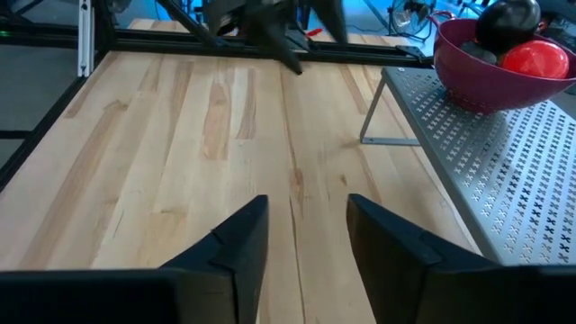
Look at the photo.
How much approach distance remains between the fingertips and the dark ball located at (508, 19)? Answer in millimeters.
253 millimeters
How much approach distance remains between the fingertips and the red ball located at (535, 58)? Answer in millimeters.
211 millimeters
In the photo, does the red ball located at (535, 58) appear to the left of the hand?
nope
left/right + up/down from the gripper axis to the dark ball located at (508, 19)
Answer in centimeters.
right: 23.1 centimeters, up: 9.0 centimeters
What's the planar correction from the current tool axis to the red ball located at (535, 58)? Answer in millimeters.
right: 238 millimeters, up: 51 millimeters
